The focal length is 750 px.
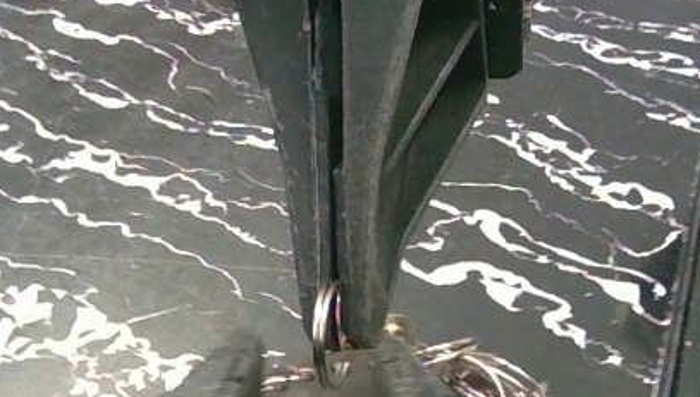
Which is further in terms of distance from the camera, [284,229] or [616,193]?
[616,193]

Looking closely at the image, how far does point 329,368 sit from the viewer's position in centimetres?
15.0

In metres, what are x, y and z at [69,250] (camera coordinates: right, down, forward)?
(-0.138, 0.026, 0.361)

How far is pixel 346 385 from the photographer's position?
0.152 metres

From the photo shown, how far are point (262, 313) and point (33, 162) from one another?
0.544ft

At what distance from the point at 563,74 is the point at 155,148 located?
27.9 centimetres

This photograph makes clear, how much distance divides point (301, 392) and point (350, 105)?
58mm

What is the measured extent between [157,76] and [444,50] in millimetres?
342

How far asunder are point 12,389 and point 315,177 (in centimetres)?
22.0

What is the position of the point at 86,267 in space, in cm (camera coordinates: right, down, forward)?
(-12.7, 3.3, 35.3)

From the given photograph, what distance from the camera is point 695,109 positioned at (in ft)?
1.654

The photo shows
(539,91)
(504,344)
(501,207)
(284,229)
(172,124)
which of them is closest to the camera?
(504,344)

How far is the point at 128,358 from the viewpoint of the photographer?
1.042ft

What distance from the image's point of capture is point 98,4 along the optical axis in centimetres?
53.7

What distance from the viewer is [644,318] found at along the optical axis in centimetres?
36.1

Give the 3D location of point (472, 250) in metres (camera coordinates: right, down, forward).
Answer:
(0.063, 0.027, 0.386)

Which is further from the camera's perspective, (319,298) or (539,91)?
(539,91)

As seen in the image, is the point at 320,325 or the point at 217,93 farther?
the point at 217,93

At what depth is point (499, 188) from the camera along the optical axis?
42.5cm

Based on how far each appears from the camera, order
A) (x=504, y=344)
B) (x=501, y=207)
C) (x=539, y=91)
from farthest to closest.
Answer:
1. (x=539, y=91)
2. (x=501, y=207)
3. (x=504, y=344)

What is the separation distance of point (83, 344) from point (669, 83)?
419 millimetres

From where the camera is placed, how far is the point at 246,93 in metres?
0.471

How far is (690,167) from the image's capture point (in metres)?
0.456
